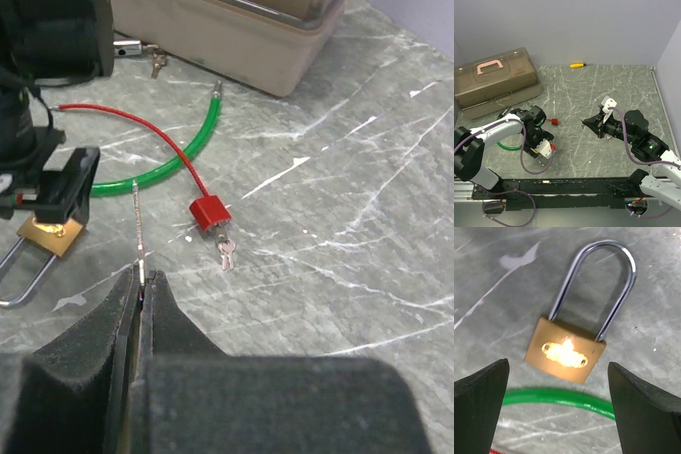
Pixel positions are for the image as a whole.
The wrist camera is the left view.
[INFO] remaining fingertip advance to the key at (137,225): 21.4 cm
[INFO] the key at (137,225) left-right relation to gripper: Left
